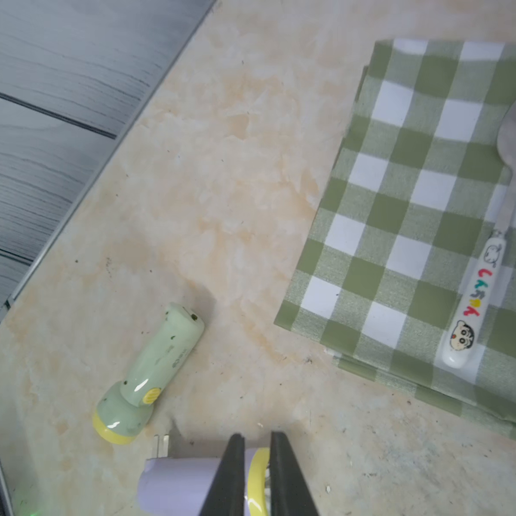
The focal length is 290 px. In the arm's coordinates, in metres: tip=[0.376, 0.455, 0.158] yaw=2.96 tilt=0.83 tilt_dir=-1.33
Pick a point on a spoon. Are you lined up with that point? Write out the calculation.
Spoon: at (513, 196)
Spot straight below the gripper: (336, 395)
Error right in the image ≈ 0.122 m
Error up in the image ≈ 0.118 m
Image right, in the arm's axes = (cos(yaw), sin(yaw)) = (cos(2.96), sin(2.96)) = (-0.984, 0.181)
Image up, in the arm's axes = (-sin(yaw), cos(yaw)) = (-0.181, -0.984)
Move = error right × image right + error up × image up = 0.122 × (-0.984, 0.181) + 0.118 × (-0.181, -0.984) = (-0.141, -0.094) m
New position = tip + move = (0.376, 0.455) + (-0.141, -0.094) = (0.235, 0.361) m
Length of the move = √((-0.141)² + (-0.094)²) = 0.169 m
Lined up (within 0.02 m)? 0.169 ≥ 0.02, so no
